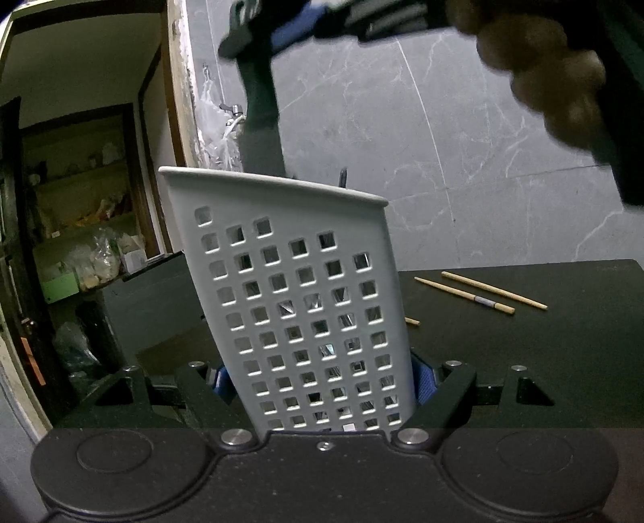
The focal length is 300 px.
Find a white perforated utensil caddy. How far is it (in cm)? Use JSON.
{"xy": [292, 264], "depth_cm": 9.3}
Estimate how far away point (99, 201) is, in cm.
150.9
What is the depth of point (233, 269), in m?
0.094
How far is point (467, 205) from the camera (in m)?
0.460
